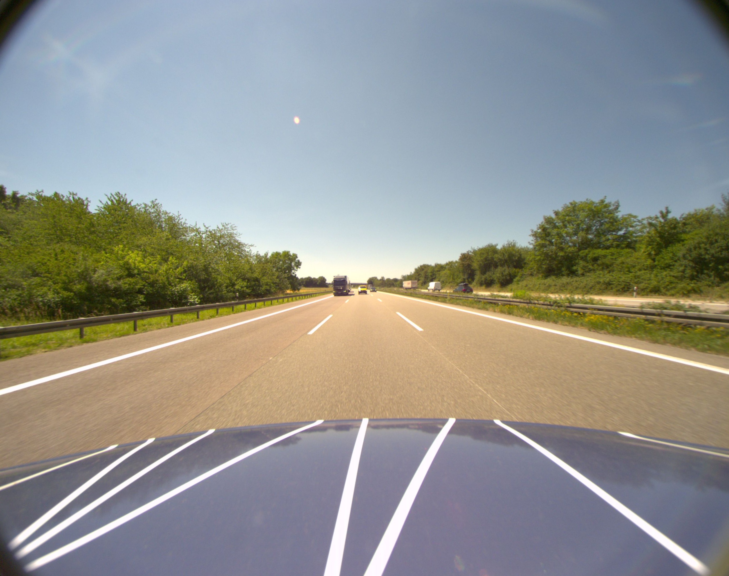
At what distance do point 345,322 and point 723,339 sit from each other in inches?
437

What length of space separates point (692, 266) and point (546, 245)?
2010 cm

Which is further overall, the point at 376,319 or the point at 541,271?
the point at 541,271

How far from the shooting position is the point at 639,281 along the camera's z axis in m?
28.0

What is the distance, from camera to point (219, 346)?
771 centimetres

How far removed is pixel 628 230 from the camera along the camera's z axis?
39546mm

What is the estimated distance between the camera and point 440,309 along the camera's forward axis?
16.9 metres

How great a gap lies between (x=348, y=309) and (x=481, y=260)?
182ft

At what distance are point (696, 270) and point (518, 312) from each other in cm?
2603

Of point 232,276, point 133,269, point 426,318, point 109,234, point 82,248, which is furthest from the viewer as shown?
point 232,276

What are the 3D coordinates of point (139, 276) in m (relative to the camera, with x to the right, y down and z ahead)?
(-14.66, -0.90, 16.55)

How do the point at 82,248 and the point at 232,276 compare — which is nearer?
the point at 82,248

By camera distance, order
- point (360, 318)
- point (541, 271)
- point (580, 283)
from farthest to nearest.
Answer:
point (541, 271), point (580, 283), point (360, 318)

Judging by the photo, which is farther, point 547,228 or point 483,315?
point 547,228

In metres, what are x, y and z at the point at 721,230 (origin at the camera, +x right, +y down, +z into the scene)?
(31.53, -5.32, 22.67)

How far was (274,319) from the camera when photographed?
46.1ft

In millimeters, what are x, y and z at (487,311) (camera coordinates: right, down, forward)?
(7105, 1205, 14932)

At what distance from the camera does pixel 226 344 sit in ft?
26.1

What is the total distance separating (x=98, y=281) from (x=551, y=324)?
71.2 ft

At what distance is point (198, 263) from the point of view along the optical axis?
22129mm

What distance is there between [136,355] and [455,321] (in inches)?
430

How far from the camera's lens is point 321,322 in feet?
40.2

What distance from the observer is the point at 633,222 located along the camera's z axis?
122 feet
